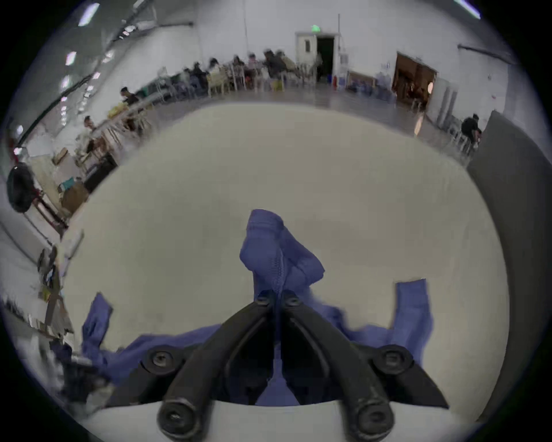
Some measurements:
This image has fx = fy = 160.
Input: Which is at less depth: the surface at <193, 271> or the surface at <182, 305>?
Output: the surface at <182, 305>
Input: Is the surface at <364, 103> less than 200 cm from the camera? Write 1 for yes and 0 for no.
Output: 0
Input: How far is the surface at <385, 332> from me, looking through this camera?
Output: approx. 17.6 cm
Input: From this vantage point, how far off is the surface at <174, 164>?
Output: approx. 51.0 cm
